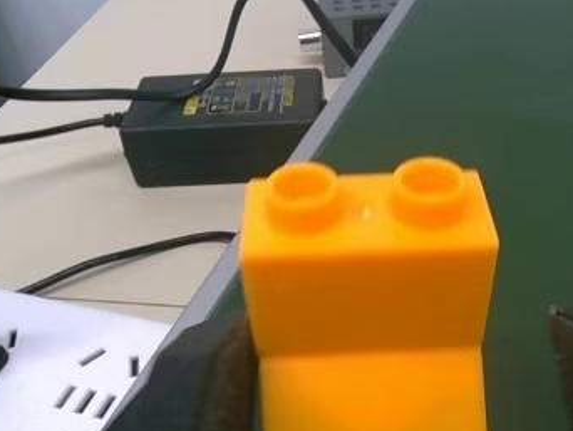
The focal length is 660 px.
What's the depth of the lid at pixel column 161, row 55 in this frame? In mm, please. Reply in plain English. No lid in view, so I can't say.
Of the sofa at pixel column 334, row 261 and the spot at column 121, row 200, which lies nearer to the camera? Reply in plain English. I can't see the sofa here.
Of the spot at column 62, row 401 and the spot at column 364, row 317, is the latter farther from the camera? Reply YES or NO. NO
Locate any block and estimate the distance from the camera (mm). column 369, row 361, 96 mm
